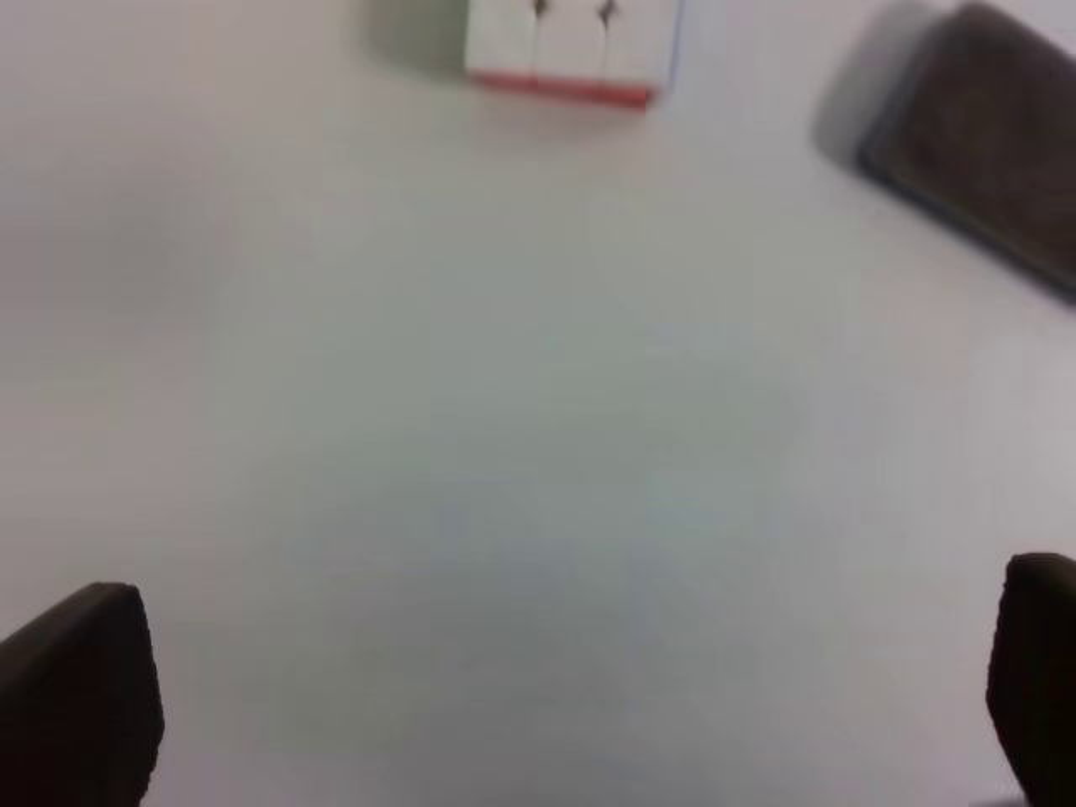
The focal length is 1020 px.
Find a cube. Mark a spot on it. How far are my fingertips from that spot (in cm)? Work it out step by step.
Where the fingertips would meet: pixel (574, 643), depth ≈ 12.0 cm
Cube: pixel (607, 51), depth ≈ 27.2 cm
Forward = object depth − fingertip depth = 27.2 − 12.0 = 15.2 cm
Right of the fingertips ≈ 1.3 cm
Down from the fingertips ≈ -12.2 cm
Straight-line distance = √(forward² + right² + down²) = √(15.2² + 1.3² + (-12.2)²) = 19.5 cm
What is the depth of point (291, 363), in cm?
34.6
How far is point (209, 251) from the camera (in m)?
0.338
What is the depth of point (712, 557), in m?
0.357
